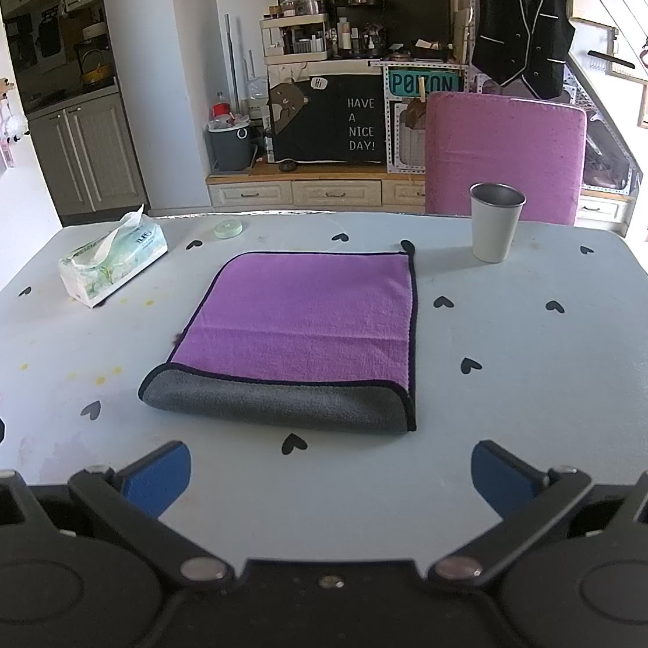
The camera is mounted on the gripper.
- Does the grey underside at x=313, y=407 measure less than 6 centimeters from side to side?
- yes
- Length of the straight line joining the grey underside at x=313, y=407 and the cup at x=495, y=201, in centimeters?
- roughly 41.3 centimeters
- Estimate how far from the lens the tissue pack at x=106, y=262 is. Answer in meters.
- roughly 0.599 meters
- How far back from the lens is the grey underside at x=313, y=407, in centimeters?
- roughly 42.1 centimeters
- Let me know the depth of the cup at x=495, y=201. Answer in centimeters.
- roughly 59.4 centimeters
